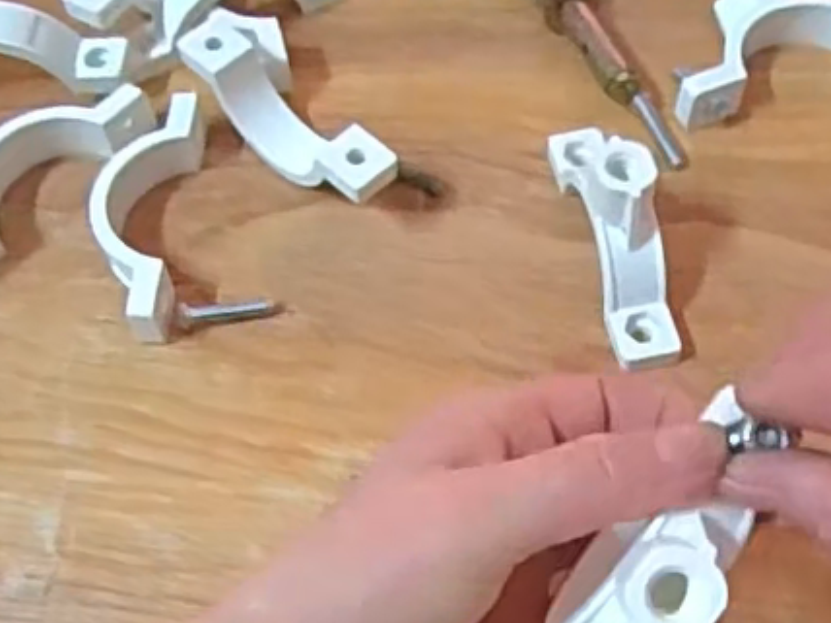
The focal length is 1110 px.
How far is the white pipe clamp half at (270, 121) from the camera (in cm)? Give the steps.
Edge pixels: (205, 18), (371, 201)
Actual size ~ 8.3 cm
Apparent size = sqrt((371 - 205)**2 + (201 - 18)**2) = 247 px
Depth = focal length * actual size / apparent size = 1110 * 8.3 / 247 = 37.3 cm
